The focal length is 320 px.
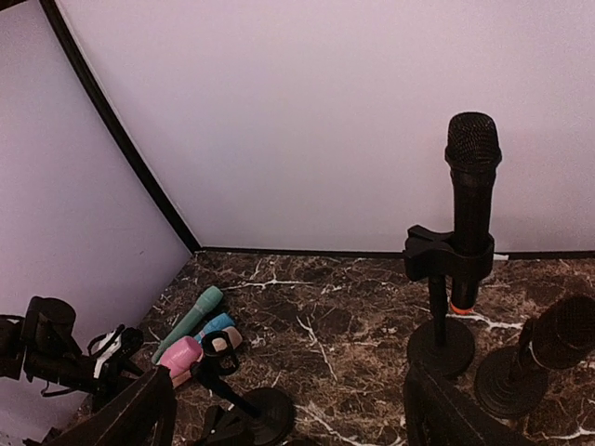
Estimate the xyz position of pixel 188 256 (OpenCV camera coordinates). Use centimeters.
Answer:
(-33.2, 11.0, 101.6)

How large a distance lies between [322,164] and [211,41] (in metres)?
0.32

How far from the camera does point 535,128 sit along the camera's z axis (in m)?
0.37

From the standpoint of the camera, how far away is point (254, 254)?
2.760 ft

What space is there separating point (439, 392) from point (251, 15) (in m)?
0.55

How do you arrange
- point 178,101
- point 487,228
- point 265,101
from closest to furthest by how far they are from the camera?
point 487,228, point 265,101, point 178,101

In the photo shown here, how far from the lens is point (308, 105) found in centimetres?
52.8

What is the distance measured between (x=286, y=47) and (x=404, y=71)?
194 millimetres

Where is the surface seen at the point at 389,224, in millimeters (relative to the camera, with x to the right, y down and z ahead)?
(202, 2, 622)

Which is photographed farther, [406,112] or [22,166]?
[22,166]

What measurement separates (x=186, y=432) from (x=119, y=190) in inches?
25.68

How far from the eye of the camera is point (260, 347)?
58.6cm

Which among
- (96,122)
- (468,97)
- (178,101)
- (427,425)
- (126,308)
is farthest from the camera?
(126,308)

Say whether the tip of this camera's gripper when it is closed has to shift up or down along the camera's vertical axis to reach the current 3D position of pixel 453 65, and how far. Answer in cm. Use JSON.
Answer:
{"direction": "up", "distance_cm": 27.8}

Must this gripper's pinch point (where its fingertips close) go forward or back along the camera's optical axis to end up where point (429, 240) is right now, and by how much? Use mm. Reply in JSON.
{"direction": "forward", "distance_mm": 221}

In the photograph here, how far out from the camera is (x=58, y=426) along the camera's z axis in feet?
1.87

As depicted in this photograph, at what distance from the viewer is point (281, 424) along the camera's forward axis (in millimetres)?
427

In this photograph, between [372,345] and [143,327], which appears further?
[143,327]

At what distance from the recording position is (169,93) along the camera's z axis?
25.13 inches

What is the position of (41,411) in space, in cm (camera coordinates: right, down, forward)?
(-63.5, 48.1, 54.5)

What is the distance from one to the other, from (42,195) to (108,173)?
204 mm

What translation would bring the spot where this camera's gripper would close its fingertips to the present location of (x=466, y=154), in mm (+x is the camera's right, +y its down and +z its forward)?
(138, -106, 125)

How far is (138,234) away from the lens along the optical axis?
859 millimetres

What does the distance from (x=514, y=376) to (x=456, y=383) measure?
0.09 meters

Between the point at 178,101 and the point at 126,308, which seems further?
the point at 126,308

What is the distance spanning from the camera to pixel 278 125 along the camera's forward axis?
1.910 feet

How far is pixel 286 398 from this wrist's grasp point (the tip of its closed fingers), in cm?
43.8
